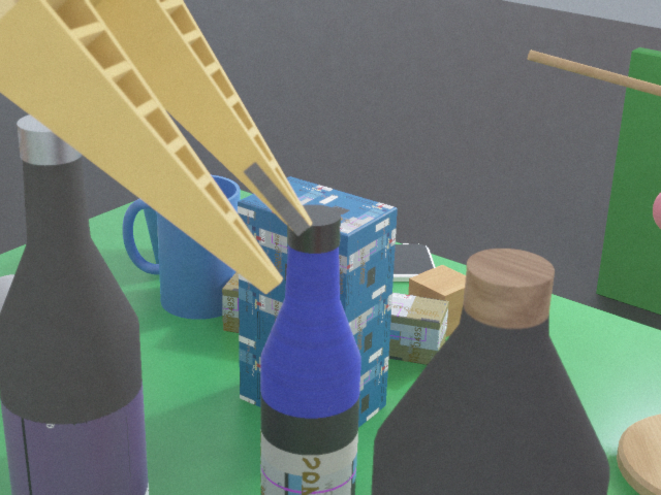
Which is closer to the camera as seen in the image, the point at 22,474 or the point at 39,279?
the point at 39,279

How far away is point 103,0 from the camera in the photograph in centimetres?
38.3

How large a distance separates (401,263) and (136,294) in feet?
0.84

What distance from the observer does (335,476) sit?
659 millimetres

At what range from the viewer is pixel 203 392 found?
0.87m

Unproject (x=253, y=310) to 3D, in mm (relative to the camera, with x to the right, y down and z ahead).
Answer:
(-57, 47, 815)

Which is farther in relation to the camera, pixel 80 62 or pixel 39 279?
pixel 39 279

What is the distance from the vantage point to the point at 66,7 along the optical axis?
0.32 metres

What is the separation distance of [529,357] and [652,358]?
0.60 metres

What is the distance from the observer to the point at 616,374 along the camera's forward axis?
906 millimetres

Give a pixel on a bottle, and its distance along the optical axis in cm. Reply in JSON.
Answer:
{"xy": [310, 372], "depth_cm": 62.5}

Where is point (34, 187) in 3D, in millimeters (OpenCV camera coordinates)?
(-144, -29, 533)

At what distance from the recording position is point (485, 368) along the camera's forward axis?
0.38 meters

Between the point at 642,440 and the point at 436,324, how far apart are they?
0.19 m

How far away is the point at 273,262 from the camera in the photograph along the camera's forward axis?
786 millimetres

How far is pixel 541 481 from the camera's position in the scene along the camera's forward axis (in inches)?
14.71

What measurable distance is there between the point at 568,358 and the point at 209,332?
30.9 cm

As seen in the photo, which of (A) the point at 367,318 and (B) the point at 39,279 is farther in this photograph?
(A) the point at 367,318
